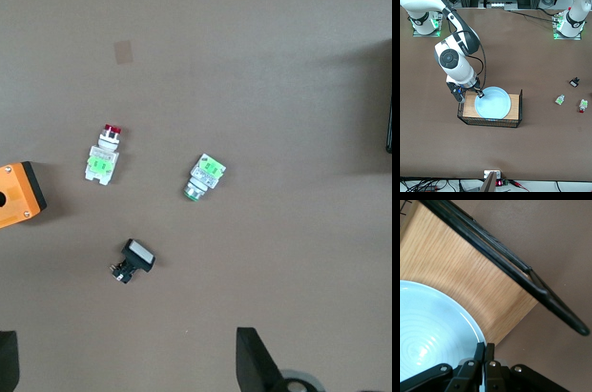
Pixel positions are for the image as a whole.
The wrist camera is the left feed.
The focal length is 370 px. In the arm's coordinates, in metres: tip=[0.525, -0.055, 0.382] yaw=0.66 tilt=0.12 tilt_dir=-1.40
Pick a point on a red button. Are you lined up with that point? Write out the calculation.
Red button: at (103, 155)
Spot straight below the gripper: (161, 187)
Error right in the picture ≈ -0.078 m
Error up in the picture ≈ 0.051 m
Picture right, in the arm's axes = (cos(yaw), sin(yaw)) = (cos(0.66), sin(0.66)) = (0.790, 0.613)
Picture up, in the arm's axes = (-sin(yaw), cos(yaw)) = (-0.613, 0.790)
Move = error right × picture right + error up × picture up = -0.078 × (0.790, 0.613) + 0.051 × (-0.613, 0.790) = (-0.093, -0.008) m
Target = tip + move = (0.525, -0.055) + (-0.093, -0.008) = (0.432, -0.063) m
Length of the move = √((-0.093)² + (-0.008)²) = 0.093 m
Lined up (within 0.02 m)? 0.093 ≥ 0.02, so no
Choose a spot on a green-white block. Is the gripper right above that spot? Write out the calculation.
Green-white block: at (206, 175)
Spot straight below the gripper: (161, 187)
Error right in the picture ≈ 0.064 m
Error up in the picture ≈ 0.021 m
Picture right, in the arm's axes = (cos(yaw), sin(yaw)) = (cos(0.66), sin(0.66)) = (0.790, 0.613)
Picture up, in the arm's axes = (-sin(yaw), cos(yaw)) = (-0.613, 0.790)
Move = error right × picture right + error up × picture up = 0.064 × (0.790, 0.613) + 0.021 × (-0.613, 0.790) = (0.038, 0.056) m
Target = tip + move = (0.525, -0.055) + (0.038, 0.056) = (0.563, 0.001) m
Length of the move = √(0.038² + 0.056²) = 0.068 m
Lined up (within 0.02 m)? 0.068 ≥ 0.02, so no
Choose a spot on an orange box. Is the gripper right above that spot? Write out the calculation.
Orange box: at (5, 196)
Spot straight below the gripper: (161, 187)
Error right in the picture ≈ -0.212 m
Error up in the picture ≈ 0.000 m
Picture right, in the arm's axes = (cos(yaw), sin(yaw)) = (cos(0.66), sin(0.66)) = (0.790, 0.613)
Picture up, in the arm's axes = (-sin(yaw), cos(yaw)) = (-0.613, 0.790)
Move = error right × picture right + error up × picture up = -0.212 × (0.790, 0.613) + 0.000 × (-0.613, 0.790) = (-0.167, -0.130) m
Target = tip + move = (0.525, -0.055) + (-0.167, -0.130) = (0.358, -0.185) m
Length of the move = √((-0.167)² + (-0.130)²) = 0.212 m
Lined up (within 0.02 m)? 0.212 ≥ 0.02, so no
